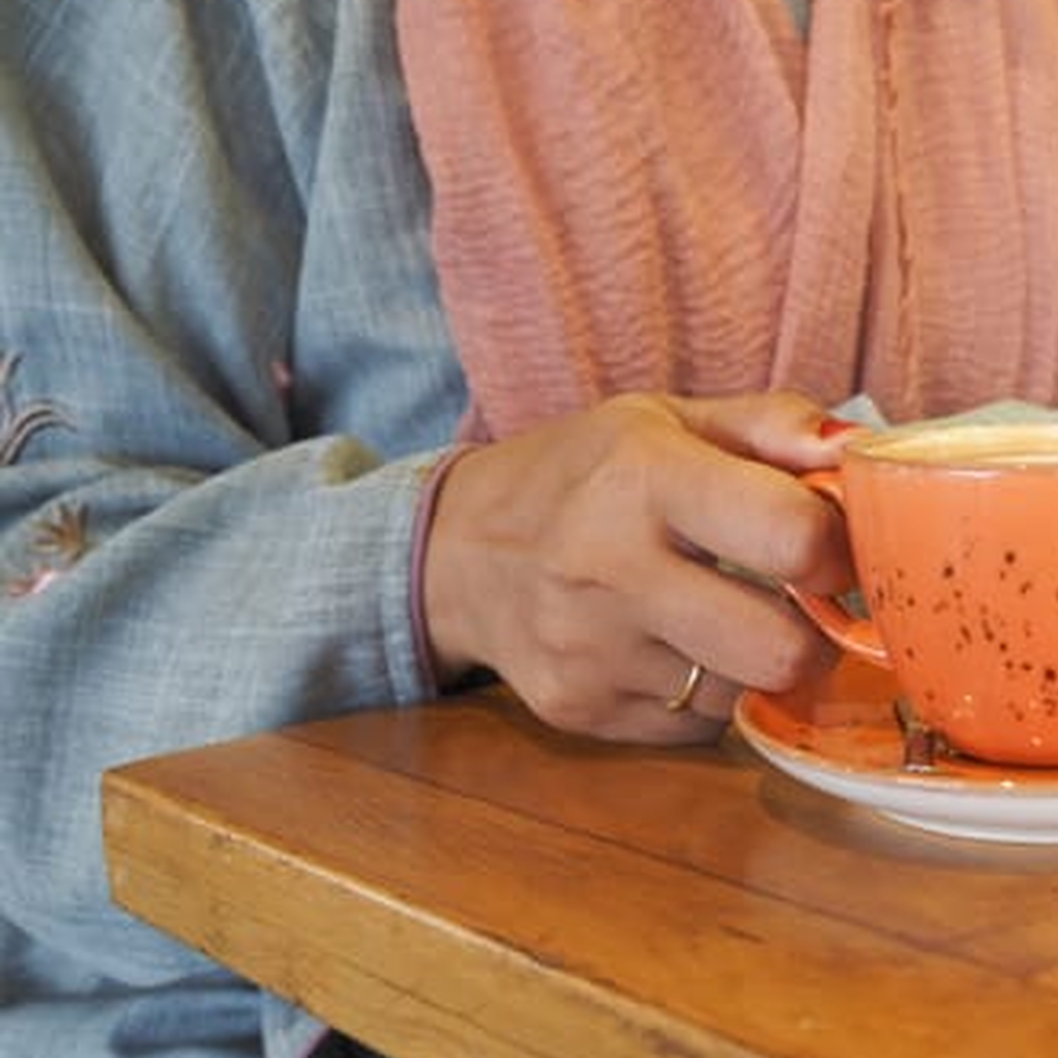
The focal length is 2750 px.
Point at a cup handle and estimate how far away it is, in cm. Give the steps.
Location: (828, 607)
Endpoints: (812, 472), (854, 655)
Size in the image = √((854 − 812)² + (655 − 472)²) = 188 px
Physical size ≈ 4.8 cm
Distance = focal length × physical size ÷ size in the image = 2750 × 4.8 ÷ 188 = 70.2 cm
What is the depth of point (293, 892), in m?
0.654
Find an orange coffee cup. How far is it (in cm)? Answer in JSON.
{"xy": [1046, 578], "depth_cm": 63.4}
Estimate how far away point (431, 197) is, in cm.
95.6
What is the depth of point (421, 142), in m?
0.925
